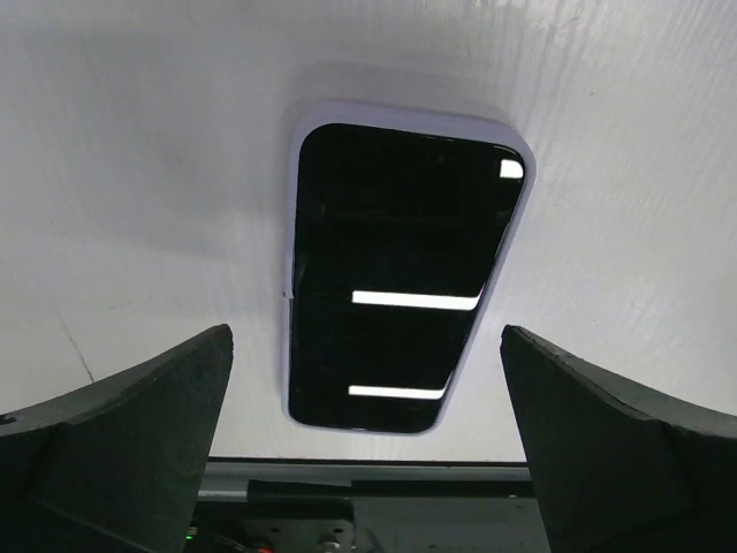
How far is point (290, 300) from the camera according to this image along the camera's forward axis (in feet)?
0.554

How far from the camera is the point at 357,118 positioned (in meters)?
0.129

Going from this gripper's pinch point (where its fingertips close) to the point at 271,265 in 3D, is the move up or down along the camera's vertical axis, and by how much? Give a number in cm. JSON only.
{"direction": "up", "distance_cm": 2.4}

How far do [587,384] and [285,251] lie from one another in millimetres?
104

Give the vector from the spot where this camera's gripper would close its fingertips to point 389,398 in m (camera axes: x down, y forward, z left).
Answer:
(0.034, 0.054, -0.010)

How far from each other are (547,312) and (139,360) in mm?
176

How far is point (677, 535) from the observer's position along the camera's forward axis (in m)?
0.068

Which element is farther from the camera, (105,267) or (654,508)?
(105,267)

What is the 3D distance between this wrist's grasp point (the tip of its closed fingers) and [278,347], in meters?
0.060

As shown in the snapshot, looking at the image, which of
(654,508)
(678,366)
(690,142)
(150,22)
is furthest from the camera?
(678,366)

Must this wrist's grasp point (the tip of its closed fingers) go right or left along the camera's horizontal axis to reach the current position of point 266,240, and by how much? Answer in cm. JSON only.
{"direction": "left", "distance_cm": 3.5}

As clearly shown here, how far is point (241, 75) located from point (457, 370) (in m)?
0.139

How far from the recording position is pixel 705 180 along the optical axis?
0.147 meters

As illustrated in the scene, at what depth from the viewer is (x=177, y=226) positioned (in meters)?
0.156

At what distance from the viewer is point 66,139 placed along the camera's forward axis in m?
0.137

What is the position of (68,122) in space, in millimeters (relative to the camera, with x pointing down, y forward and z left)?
(-48, 133, 90)

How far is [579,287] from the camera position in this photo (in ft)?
0.575

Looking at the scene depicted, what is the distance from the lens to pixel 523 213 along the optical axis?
0.154 metres

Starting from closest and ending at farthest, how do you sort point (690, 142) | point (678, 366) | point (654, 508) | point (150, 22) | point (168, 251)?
1. point (654, 508)
2. point (150, 22)
3. point (690, 142)
4. point (168, 251)
5. point (678, 366)

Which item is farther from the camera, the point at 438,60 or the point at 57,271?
the point at 57,271

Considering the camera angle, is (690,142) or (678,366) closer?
(690,142)

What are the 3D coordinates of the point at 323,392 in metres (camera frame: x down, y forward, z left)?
(0.048, 0.201, 0.021)

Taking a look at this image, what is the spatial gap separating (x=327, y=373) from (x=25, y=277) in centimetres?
12.2

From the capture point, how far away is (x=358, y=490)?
0.275m

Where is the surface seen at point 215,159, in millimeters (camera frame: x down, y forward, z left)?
(-39, 141, 49)

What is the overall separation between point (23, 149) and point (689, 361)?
0.272m

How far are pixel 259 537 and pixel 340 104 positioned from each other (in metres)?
0.286
